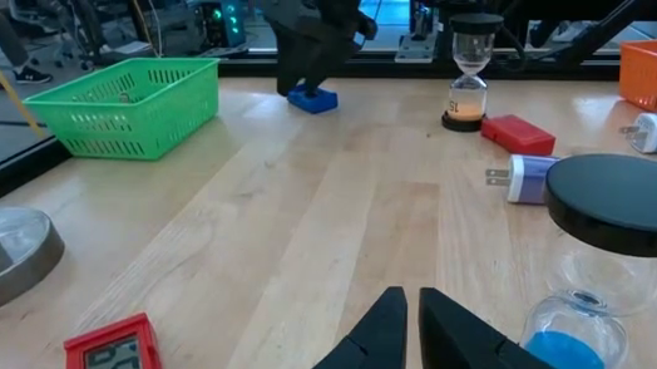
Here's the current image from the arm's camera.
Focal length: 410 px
[request] Dragging the mouse pointer from the blue-sand hourglass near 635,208 to the red timer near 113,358 in this image, which way would it move, left or right?
[reply] Left.
[request] If we want the blue-sand hourglass and the red timer less likely to touch, which way should the blue-sand hourglass be nudged sideways in the picture, left or right?
[reply] Right.
[request] Using a camera frame where z increases straight out from the lens, is the z value of the blue-sand hourglass smaller than that of the red block near 509,131?
[reply] Yes.
[request] To get the red block near 509,131 sharp after focusing on the blue-sand hourglass, would the focus have to move farther out?
[reply] Yes.
[request] For a grab at the centre of this view, which way would the grab be too far relative to the red block near 509,131, right or left?
[reply] Left.
